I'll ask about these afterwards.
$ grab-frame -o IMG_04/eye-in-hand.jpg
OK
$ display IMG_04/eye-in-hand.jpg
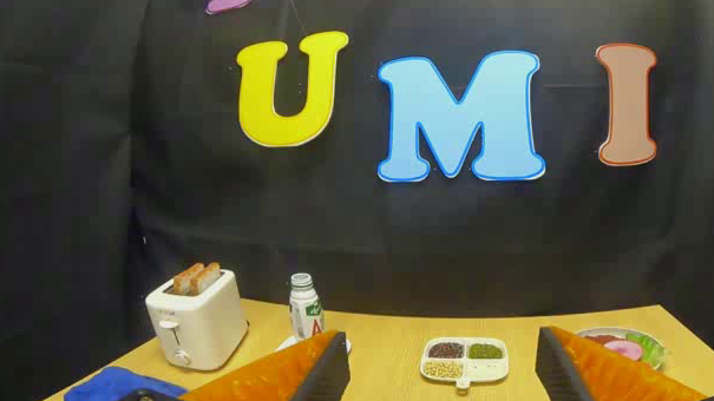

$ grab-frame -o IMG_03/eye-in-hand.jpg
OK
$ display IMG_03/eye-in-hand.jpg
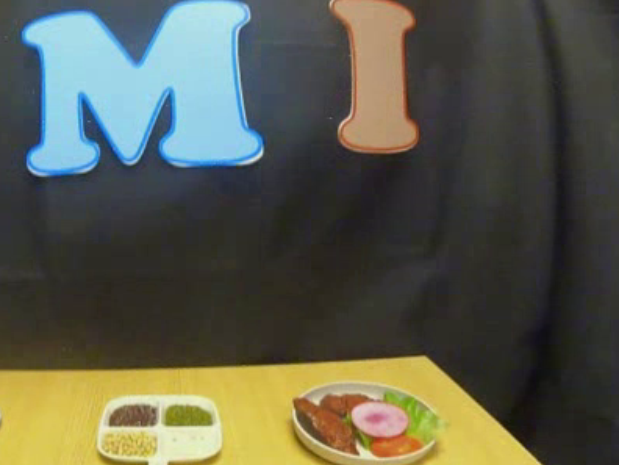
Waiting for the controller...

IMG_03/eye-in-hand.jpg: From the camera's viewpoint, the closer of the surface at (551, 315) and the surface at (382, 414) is the surface at (382, 414).
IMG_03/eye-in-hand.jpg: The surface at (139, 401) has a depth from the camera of 67 cm.
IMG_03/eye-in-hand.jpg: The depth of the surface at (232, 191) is 78 cm.
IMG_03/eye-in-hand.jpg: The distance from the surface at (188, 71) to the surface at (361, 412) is 61 cm.
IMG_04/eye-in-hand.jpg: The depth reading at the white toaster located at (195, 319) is 63 cm.
